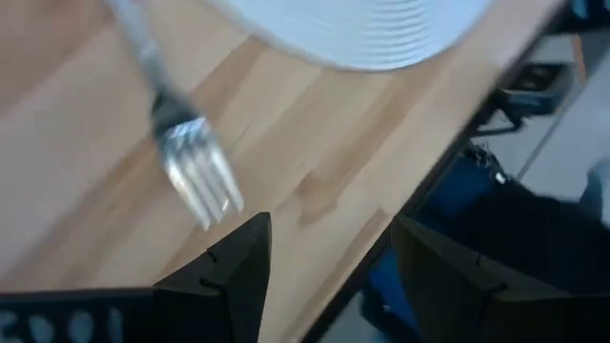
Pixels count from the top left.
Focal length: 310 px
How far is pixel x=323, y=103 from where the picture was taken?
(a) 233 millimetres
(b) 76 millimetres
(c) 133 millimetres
(a) 233 millimetres
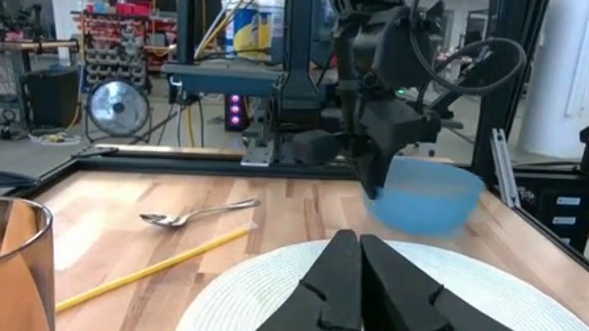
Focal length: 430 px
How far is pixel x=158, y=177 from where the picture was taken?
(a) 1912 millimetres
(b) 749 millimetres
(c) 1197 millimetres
(b) 749 millimetres
